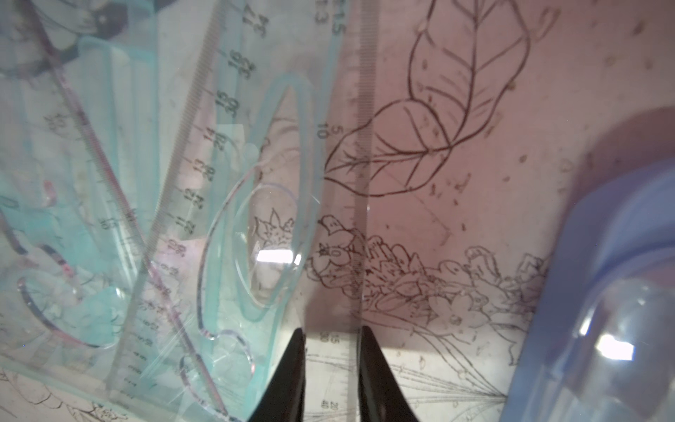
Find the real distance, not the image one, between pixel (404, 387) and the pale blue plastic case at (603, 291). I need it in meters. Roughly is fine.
0.08
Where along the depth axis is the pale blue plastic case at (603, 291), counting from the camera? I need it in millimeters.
62
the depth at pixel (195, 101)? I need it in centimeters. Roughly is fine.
8
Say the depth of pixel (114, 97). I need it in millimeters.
81
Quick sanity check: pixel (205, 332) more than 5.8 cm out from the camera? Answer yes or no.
yes
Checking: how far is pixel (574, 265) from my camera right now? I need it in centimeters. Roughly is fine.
7
